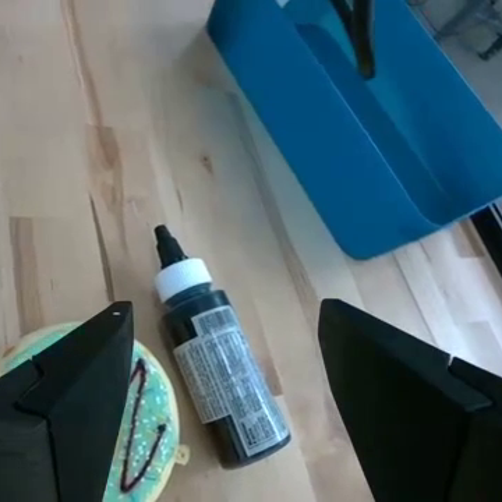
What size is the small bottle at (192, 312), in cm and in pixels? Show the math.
Actual span ≈ 11.8 cm
Opposite edges: (155, 232), (260, 457)
Apparent span = √((260 − 155)² + (457 − 232)²) = 248 px
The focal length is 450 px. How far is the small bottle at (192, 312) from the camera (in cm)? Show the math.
Depth = focal length × actual span / apparent span = 450 × 11.8 / 248 = 21.4 cm
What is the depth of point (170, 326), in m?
0.217
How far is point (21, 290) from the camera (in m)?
0.211
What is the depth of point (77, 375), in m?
0.068
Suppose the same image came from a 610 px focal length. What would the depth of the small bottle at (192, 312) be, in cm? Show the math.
Depth = focal length × actual span / apparent span = 610 × 11.8 / 248 = 29.0 cm
